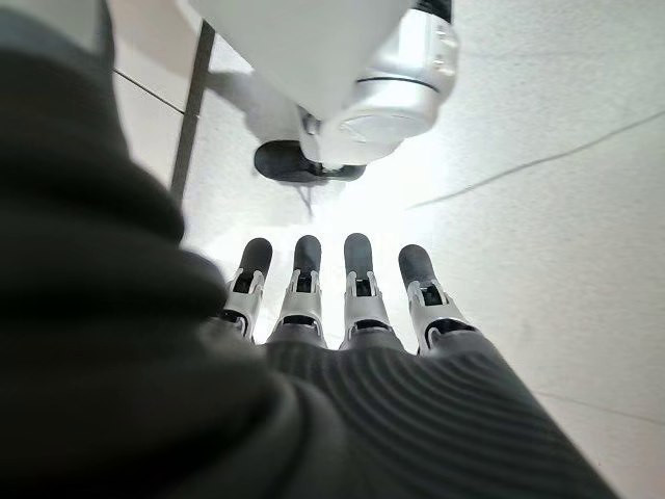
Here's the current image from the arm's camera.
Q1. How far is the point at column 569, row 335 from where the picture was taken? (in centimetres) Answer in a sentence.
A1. The camera is 46 centimeters from the point at column 569, row 335.

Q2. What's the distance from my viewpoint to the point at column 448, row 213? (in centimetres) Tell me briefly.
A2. 48 centimeters.

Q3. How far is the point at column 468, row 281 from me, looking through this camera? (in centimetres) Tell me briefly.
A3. Looks like 48 centimeters.

